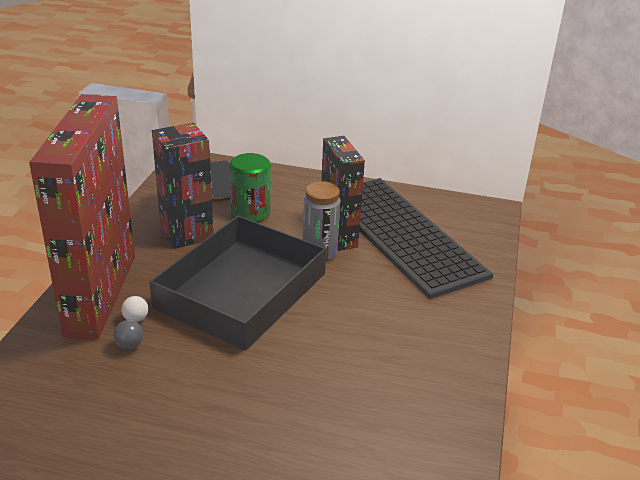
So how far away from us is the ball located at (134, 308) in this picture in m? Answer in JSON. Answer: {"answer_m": 1.18}
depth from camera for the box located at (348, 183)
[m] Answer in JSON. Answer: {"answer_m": 1.31}
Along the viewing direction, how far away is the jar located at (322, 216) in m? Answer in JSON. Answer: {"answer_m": 1.30}
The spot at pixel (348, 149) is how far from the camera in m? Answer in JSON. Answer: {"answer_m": 1.32}
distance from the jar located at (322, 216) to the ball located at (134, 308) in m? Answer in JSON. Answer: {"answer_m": 0.34}
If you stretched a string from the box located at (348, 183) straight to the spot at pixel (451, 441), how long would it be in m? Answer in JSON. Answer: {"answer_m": 0.47}
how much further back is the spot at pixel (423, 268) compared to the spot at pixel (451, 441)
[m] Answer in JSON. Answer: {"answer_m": 0.29}
